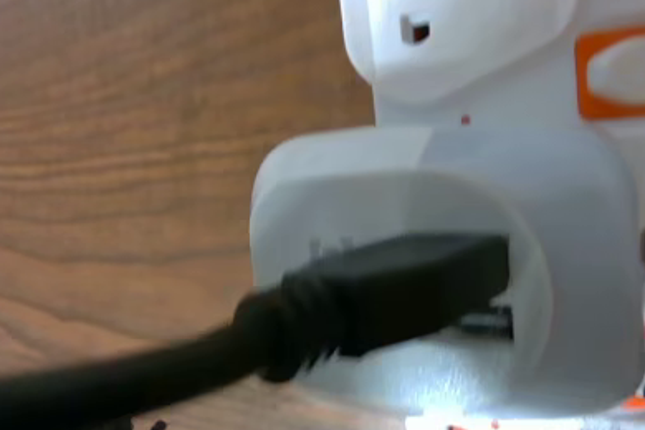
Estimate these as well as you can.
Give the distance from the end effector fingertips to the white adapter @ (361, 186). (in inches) 1.6 in
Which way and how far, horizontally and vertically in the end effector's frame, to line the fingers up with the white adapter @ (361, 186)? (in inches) left 0.1 in / up 1.6 in
